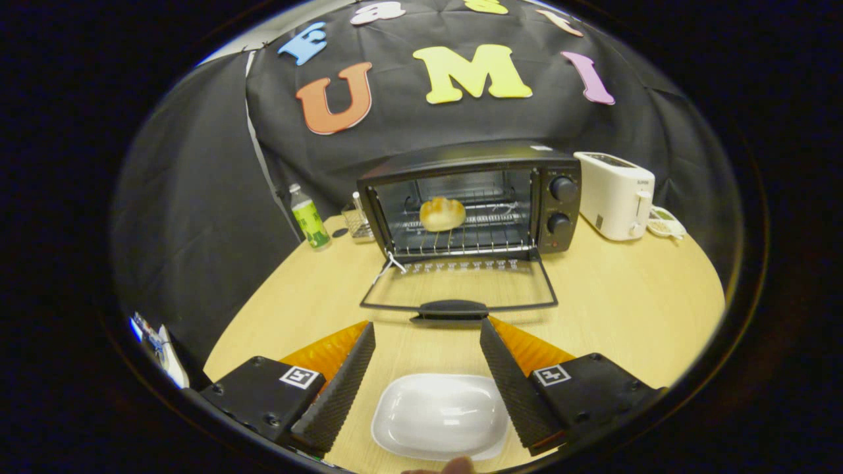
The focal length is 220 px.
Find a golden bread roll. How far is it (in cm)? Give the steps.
Position in the image: (443, 211)
Edge pixels: (420, 214), (465, 214)
Size in pixels = 465 - 420 = 45 px
True size ≈ 7.2 cm
Distance from the camera = focal length × true size / size in pixels = 220 × 7.2 / 45 = 35.2 cm
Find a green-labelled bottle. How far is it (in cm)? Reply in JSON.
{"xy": [305, 212], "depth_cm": 46.2}
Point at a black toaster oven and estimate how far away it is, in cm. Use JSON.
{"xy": [458, 175], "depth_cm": 26.7}
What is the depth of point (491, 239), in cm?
34.6
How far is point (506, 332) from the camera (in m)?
0.12
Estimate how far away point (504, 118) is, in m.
0.50
